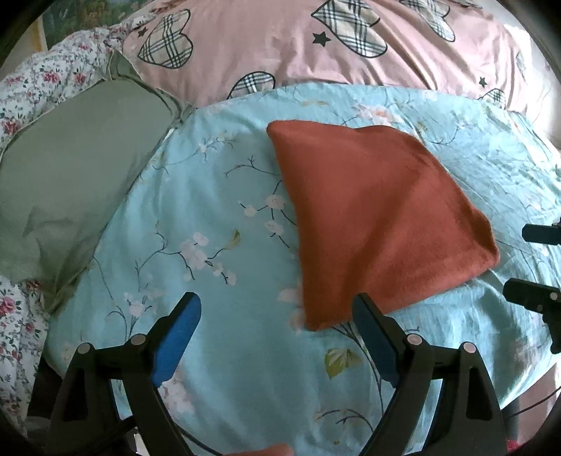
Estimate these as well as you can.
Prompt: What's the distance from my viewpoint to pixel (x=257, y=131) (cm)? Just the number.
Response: 39.2

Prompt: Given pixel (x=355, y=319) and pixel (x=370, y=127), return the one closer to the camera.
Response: pixel (x=355, y=319)

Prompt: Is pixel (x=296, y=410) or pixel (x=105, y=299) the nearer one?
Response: pixel (x=296, y=410)

